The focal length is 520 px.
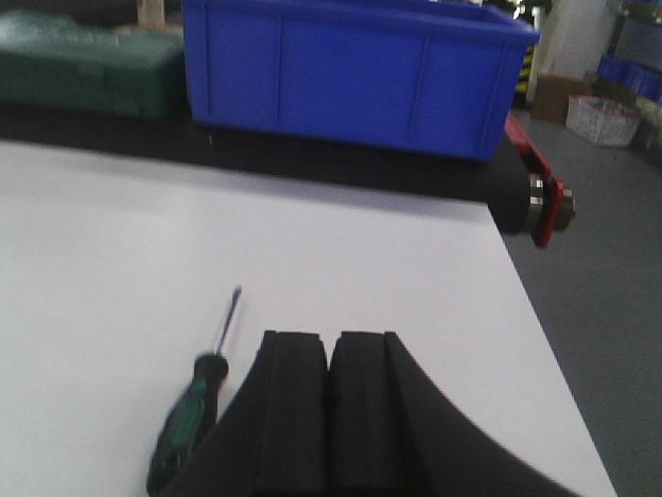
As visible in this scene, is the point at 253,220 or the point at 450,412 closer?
the point at 450,412

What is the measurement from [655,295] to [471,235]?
174.0cm

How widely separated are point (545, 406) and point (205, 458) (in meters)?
0.383

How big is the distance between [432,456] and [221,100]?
0.726 meters

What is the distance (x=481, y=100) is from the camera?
27.52 inches

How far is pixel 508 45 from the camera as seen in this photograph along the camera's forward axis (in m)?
0.657

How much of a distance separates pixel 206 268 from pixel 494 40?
452mm

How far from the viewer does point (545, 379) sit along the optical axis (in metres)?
0.429

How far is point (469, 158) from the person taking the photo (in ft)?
2.470

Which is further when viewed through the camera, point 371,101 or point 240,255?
point 371,101

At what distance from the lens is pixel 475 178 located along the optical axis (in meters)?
0.732

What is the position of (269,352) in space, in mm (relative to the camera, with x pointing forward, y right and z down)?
(109, -13, 21)

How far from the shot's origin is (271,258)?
1.789 ft

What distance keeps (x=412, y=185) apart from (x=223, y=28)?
326mm

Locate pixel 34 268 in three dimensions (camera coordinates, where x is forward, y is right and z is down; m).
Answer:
(0.488, -0.272, 0.018)

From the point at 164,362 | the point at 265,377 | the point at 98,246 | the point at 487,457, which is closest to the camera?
the point at 487,457

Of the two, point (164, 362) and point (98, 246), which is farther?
point (98, 246)

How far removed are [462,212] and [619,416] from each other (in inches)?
42.96

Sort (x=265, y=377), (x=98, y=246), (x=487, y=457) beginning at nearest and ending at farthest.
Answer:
(x=487, y=457) < (x=265, y=377) < (x=98, y=246)

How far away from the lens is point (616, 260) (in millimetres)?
2221

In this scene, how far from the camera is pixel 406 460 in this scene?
8.0cm

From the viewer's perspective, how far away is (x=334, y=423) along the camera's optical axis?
0.291 ft

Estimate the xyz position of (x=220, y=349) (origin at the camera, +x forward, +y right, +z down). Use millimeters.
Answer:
(417, -87, 80)
